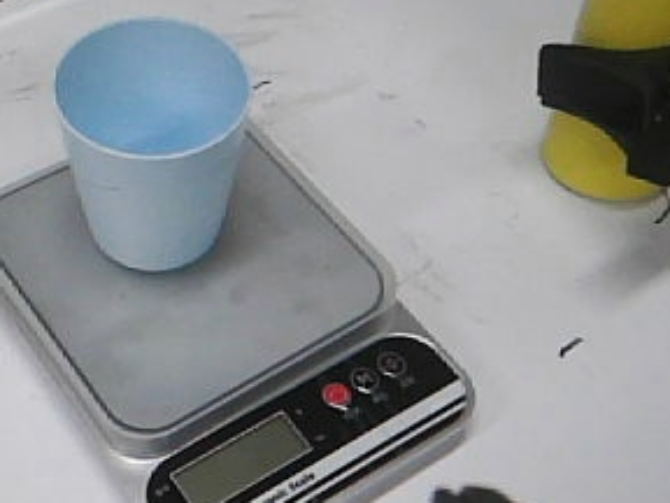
Question: Give me the depth of the surface at (x=175, y=189). Measure in centimeters.
Answer: 42.1 cm

Question: Give me the depth of the surface at (x=140, y=357). Measure in centimeters.
Answer: 44.6 cm

Question: Give me the depth of the surface at (x=429, y=471). Measure in centimeters.
Answer: 47.0 cm

Question: Give me the depth of the surface at (x=145, y=441). Measure in centimeters.
Answer: 42.6 cm

Question: Give me the depth of the surface at (x=138, y=227). Measure in centimeters.
Answer: 44.1 cm

Question: Give me the depth of the surface at (x=59, y=487). Measure in centimeters.
Answer: 44.5 cm

